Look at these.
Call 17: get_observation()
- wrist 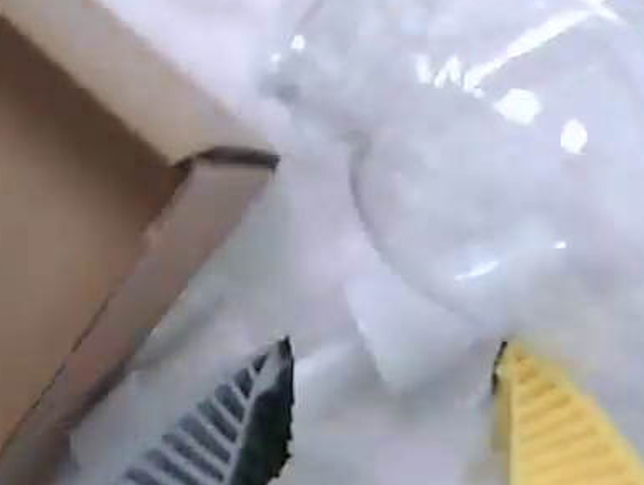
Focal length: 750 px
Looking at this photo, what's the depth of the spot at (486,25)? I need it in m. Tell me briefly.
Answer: Looks like 0.147 meters.
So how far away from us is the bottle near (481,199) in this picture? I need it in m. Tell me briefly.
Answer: The depth is 0.148 meters.
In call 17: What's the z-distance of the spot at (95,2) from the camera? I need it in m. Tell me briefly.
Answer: Its depth is about 0.154 meters.
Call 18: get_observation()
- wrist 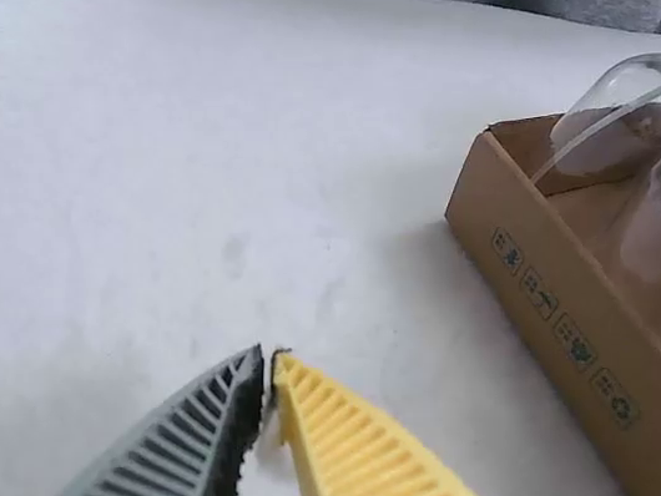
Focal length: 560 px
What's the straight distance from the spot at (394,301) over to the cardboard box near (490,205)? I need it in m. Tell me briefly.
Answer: The distance is about 0.058 meters.
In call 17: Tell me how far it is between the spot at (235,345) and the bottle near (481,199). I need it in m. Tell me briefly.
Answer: I'd say 0.060 meters.
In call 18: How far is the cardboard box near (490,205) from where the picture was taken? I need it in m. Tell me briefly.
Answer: That's 0.244 meters.
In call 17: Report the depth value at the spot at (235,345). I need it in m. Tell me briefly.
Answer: The depth is 0.159 meters.
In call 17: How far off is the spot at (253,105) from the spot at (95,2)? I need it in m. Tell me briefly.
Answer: The distance is about 0.037 meters.
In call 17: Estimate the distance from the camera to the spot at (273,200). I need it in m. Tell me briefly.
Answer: Somewhere near 0.156 meters.
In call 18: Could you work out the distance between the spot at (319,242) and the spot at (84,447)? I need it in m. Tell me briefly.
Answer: My estimate is 0.126 meters.
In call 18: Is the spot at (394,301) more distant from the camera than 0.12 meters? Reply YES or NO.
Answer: YES
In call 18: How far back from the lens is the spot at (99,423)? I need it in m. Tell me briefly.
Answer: Approximately 0.188 meters.
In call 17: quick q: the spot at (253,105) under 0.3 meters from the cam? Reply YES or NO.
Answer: YES
